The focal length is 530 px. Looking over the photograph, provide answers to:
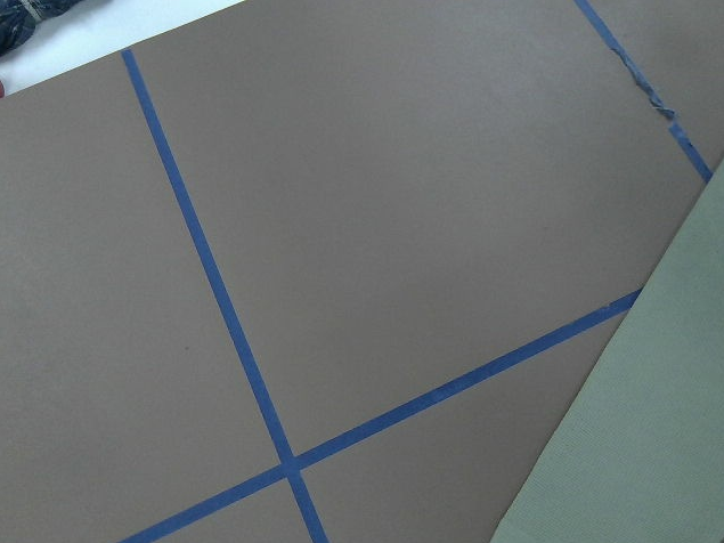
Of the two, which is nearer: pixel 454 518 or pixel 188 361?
pixel 454 518

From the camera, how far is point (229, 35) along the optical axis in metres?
0.487

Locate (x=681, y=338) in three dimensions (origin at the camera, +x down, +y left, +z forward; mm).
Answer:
(50, -241, 398)

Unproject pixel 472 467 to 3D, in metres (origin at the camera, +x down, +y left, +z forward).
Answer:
(0.140, -0.079, 0.378)

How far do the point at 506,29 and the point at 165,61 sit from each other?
310 millimetres

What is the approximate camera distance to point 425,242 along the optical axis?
42.6 cm

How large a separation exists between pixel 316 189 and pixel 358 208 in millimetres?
39

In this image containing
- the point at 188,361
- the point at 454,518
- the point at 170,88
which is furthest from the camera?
the point at 170,88

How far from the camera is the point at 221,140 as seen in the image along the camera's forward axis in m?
0.458

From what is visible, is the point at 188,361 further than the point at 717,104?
No

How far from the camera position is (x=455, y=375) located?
0.396 meters

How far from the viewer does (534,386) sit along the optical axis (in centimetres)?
39.2

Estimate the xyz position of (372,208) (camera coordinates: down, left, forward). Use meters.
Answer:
(-0.052, -0.008, 0.436)

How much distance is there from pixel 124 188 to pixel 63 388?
16.7 centimetres

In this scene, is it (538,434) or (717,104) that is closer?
(538,434)

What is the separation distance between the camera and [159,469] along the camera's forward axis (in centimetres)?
38.3

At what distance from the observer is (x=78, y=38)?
0.602 meters

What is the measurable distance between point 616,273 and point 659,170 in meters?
0.100

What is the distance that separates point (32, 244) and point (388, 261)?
0.292 metres

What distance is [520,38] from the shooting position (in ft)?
1.570

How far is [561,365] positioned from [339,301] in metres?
0.175

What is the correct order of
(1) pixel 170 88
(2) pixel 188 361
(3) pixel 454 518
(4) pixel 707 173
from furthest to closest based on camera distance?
(1) pixel 170 88 → (4) pixel 707 173 → (2) pixel 188 361 → (3) pixel 454 518

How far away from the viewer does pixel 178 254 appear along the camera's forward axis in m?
0.429
